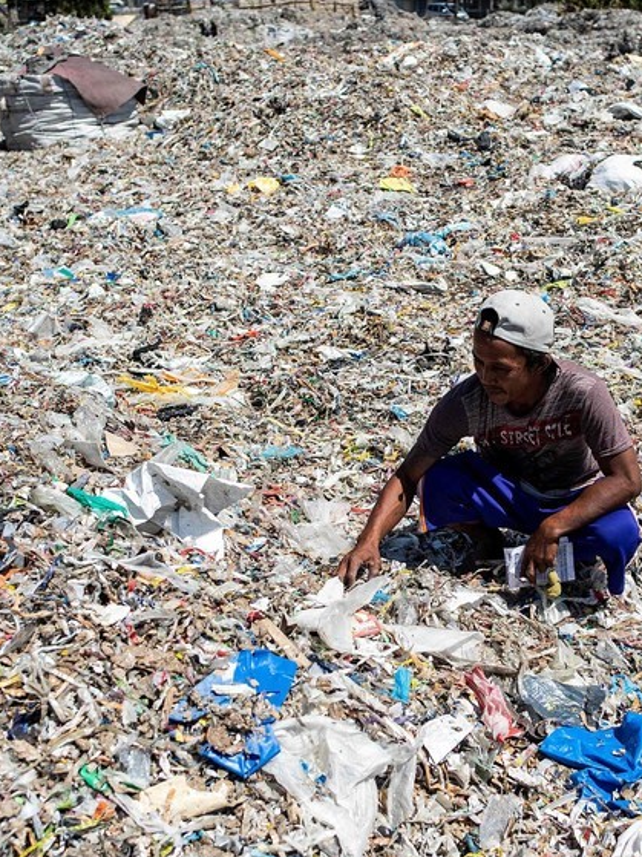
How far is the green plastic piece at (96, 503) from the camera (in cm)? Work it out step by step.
Edge pixels: (65, 491), (128, 514)
Actual span ≈ 22.0 cm
Apparent span = √((128 - 65)² + (514 - 491)²) = 67 px
Focal length ≈ 980 px
Distance from the camera = focal length × actual span / apparent span = 980 × 22.0 / 67 = 321.8 cm
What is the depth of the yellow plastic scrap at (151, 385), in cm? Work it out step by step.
Edge pixels: (116, 380), (195, 391)
Actual span ≈ 36.9 cm
Apparent span = √((195 - 116)² + (391 - 380)²) = 80 px
Distance from the camera = focal length × actual span / apparent span = 980 × 36.9 / 80 = 452.0 cm
